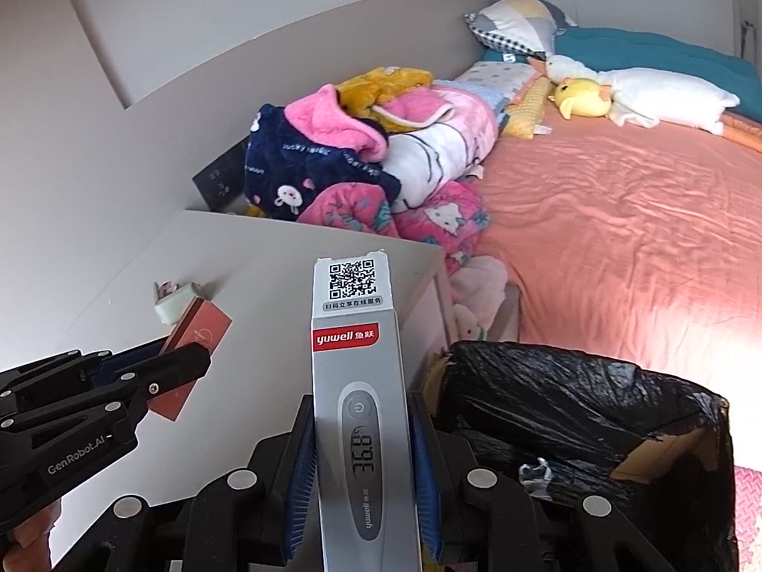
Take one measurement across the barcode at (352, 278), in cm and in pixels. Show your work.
Physical size: about 1.5 cm
Opposite edges: (329, 282), (375, 276)
Apparent size = sqrt((375 - 329)^2 + (282 - 276)^2) = 46 px
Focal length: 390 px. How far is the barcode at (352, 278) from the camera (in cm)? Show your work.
Depth = focal length * physical size / apparent size = 390 * 1.5 / 46 = 12.7 cm
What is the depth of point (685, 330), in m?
0.527
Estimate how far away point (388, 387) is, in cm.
10.9
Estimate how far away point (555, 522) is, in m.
0.066
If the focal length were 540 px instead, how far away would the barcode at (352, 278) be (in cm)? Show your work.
Depth = focal length * physical size / apparent size = 540 * 1.5 / 46 = 17.6 cm
